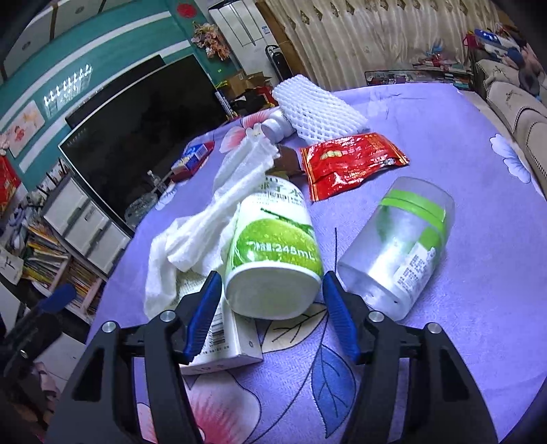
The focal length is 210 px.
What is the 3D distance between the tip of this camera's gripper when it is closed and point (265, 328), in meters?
0.040

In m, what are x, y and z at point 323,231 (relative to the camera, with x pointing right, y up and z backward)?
(0.044, -0.007, -0.172)

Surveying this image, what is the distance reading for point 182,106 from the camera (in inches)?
60.79

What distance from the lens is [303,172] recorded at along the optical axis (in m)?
0.216

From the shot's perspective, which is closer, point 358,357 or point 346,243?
point 358,357

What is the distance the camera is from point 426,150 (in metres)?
0.174

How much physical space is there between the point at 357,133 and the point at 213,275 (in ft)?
0.782

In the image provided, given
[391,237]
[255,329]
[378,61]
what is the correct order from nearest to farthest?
[391,237] → [255,329] → [378,61]

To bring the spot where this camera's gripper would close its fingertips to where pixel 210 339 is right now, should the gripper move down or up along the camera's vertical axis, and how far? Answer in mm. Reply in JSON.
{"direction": "down", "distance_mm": 37}

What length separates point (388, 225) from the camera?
97mm

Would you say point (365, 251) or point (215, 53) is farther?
point (215, 53)

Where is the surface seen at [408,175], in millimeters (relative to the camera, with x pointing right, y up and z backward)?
(131, 46, -166)

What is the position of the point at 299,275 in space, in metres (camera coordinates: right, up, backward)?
(0.014, -0.025, -0.098)

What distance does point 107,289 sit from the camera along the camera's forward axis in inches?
10.81

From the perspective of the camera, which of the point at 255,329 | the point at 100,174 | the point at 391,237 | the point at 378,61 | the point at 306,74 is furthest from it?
the point at 306,74

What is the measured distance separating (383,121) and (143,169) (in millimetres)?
1661

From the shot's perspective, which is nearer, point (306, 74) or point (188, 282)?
point (188, 282)

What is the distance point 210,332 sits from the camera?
0.118 m

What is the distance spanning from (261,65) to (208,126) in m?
1.040

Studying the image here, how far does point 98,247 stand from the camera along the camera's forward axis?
1.010 m

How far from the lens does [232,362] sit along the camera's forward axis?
0.361 feet

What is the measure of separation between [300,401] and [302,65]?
3039 millimetres

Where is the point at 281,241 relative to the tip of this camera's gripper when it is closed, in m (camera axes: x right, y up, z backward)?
(0.004, 0.027, 0.024)

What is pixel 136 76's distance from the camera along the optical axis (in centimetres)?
119.7

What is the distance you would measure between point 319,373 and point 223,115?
219.4cm

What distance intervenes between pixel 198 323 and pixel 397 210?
11.1cm

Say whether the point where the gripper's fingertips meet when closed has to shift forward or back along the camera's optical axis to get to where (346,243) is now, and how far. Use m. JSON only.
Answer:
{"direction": "forward", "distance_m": 0.026}
